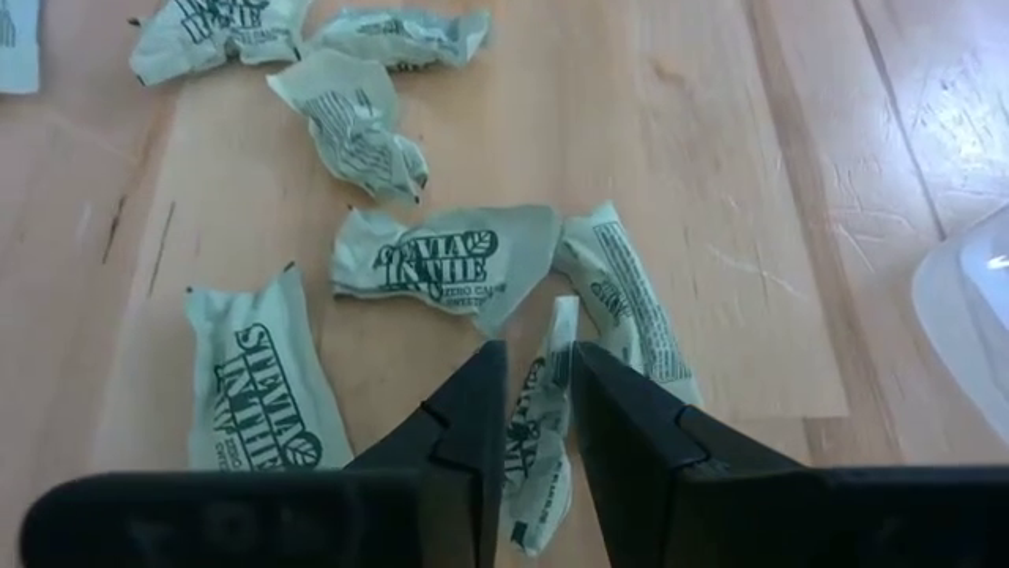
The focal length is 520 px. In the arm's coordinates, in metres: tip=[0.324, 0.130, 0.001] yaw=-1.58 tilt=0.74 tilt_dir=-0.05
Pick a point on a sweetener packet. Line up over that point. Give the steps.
Sweetener packet: at (467, 261)
Going straight down, the gripper lands at: (548, 374)
Offset right in the image ≈ -0.018 m
Offset up in the image ≈ 0.025 m
Image right, in the arm's axes = (cos(yaw), sin(yaw)) = (cos(-1.58), sin(-1.58)) = (-0.009, -1.000)
Image up, in the arm's axes = (-sin(yaw), cos(yaw)) = (1.000, -0.009)
Move = offset right × image right + offset up × image up = -0.018 × (-0.009, -1.000) + 0.025 × (1.000, -0.009) = (0.025, 0.018) m
Goal = tip + move = (0.324, 0.130) + (0.025, 0.018) = (0.349, 0.148) m
Length of the move = √(0.025² + 0.018²) = 0.031 m
Lined up before moving (within 0.02 m)? 0.031 ≥ 0.02, so no
